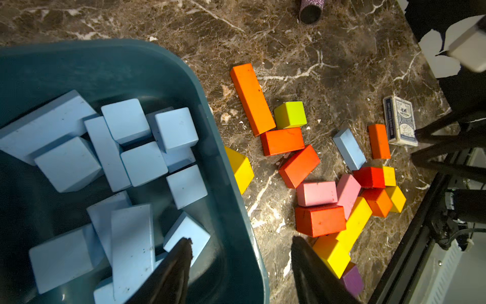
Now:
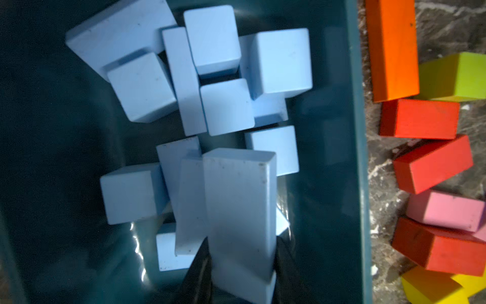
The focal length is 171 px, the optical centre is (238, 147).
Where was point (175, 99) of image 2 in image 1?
[100, 167]
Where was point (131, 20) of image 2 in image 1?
[56, 118]
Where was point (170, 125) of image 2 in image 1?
[97, 188]
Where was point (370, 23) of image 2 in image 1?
[238, 91]
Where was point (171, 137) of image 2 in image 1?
[99, 197]
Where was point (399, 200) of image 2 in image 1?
[291, 196]
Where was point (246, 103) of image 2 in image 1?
[159, 157]
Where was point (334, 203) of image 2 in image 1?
[230, 208]
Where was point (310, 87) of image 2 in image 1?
[197, 139]
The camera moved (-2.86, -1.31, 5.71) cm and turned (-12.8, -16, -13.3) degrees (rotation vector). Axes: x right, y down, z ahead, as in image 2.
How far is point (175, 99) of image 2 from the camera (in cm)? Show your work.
In image 1: (100, 167)
Lens distortion: small
With the camera's turn undone = (100, 167) rotated by (12.8, 16, 13.3) degrees = (167, 106)
Shift in x = 167 - 175 = -8 px, too small to triangulate
Depth ≈ 10.5 cm
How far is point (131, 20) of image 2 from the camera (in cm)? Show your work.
In image 1: (56, 118)
Lens distortion: small, but non-square pixels can throw off triangulation
Depth ≈ 10.1 cm
